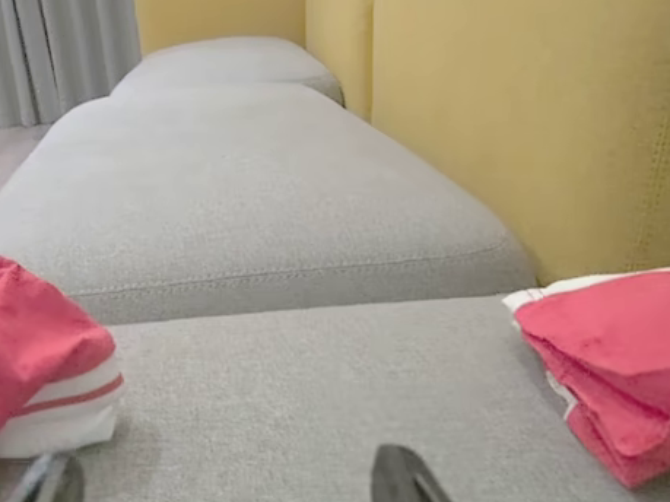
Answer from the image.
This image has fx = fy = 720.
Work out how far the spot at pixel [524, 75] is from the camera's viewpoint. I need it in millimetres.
The depth is 783 millimetres.
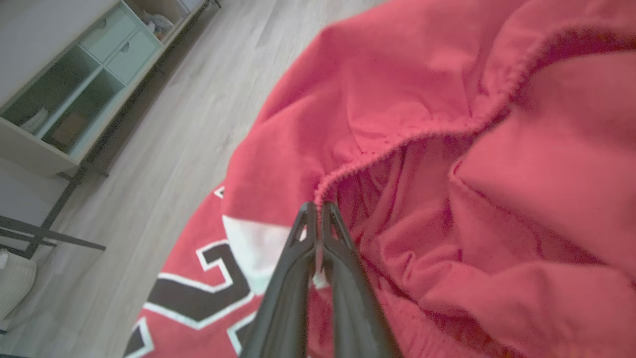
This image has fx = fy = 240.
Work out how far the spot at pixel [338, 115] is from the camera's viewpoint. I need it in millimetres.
The depth is 137 millimetres.
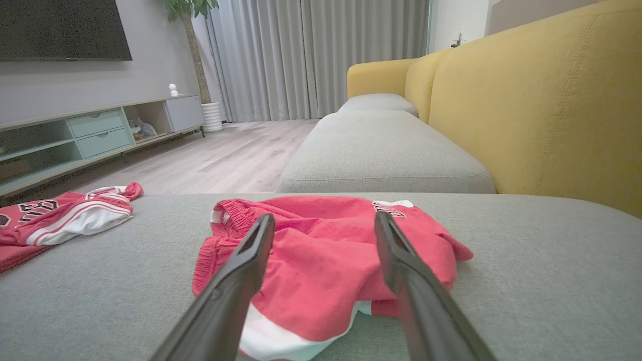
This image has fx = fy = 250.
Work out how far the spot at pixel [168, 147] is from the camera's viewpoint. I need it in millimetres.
The depth is 2653 millimetres.
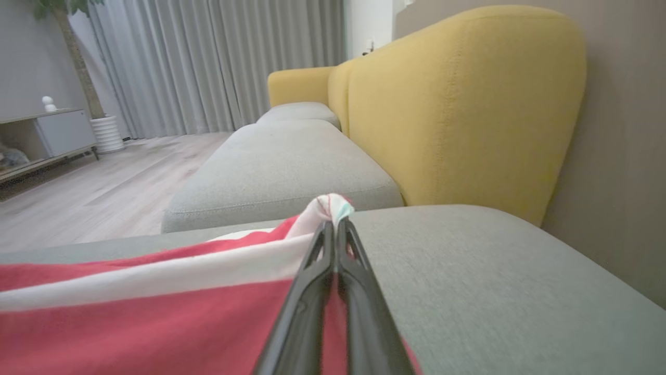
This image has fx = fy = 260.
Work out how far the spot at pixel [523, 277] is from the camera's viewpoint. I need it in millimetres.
The depth is 260 millimetres.
